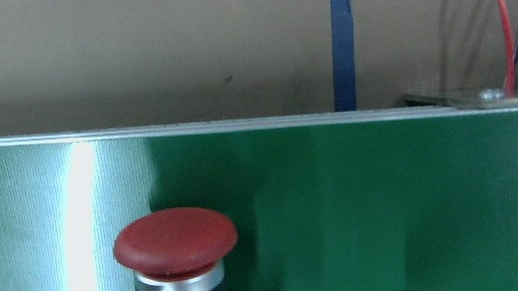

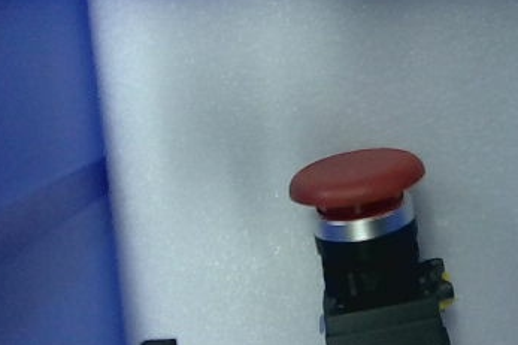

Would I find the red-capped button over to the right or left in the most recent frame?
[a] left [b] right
[b] right
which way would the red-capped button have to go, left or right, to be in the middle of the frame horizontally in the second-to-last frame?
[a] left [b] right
[b] right
